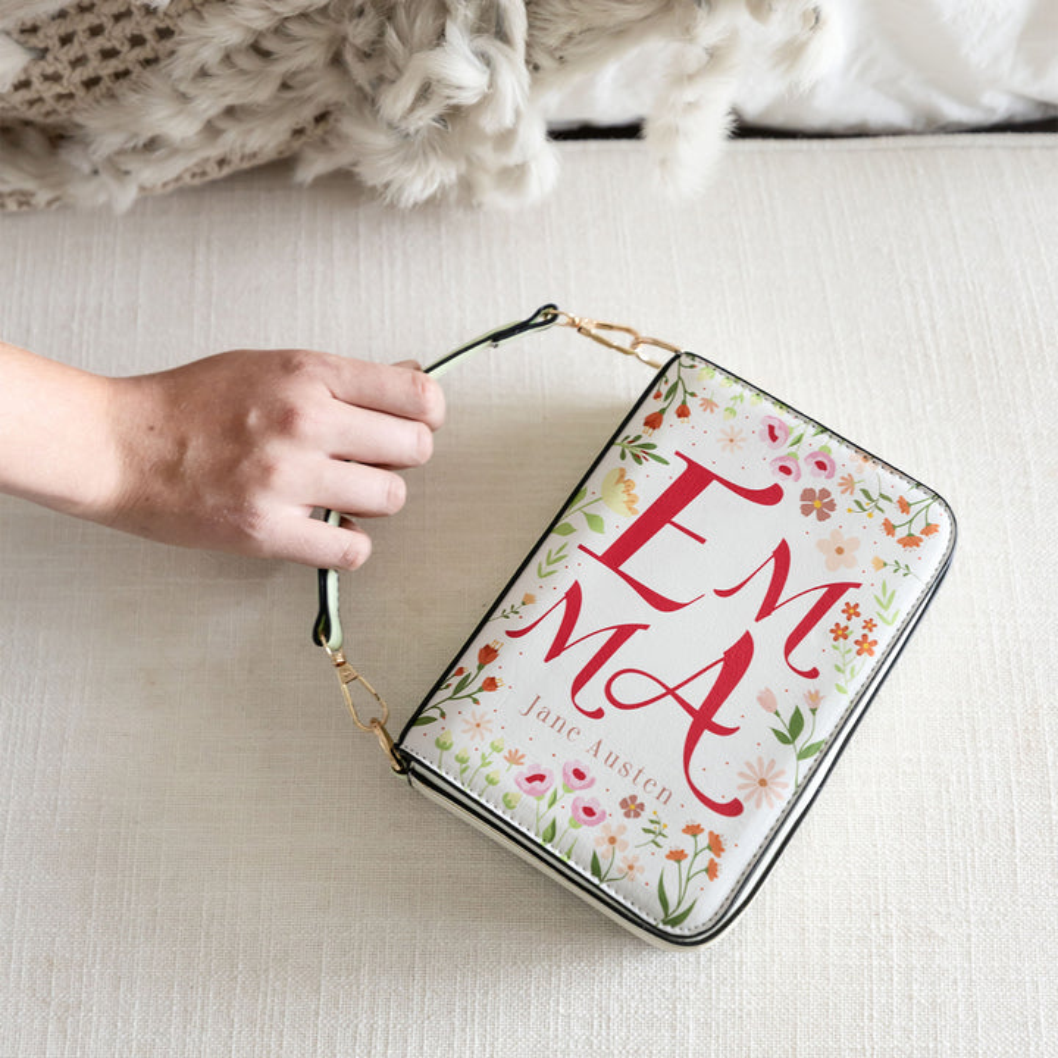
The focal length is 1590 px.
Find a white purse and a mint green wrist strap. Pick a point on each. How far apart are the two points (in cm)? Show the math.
White purse: at (676, 650), depth ≈ 61.7 cm
Mint green wrist strap: at (437, 369), depth ≈ 67.0 cm
Difference across the image ≈ 15.0 cm
Depth difference = 67.0 - 61.7 = 5.3 cm
Straight-line distance = √(difference across the image² + depth difference²) = √(15.0² + 5.3²) = 15.9 cm
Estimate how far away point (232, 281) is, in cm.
71.1
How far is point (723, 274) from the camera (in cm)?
71.0
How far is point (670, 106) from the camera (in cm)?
66.4
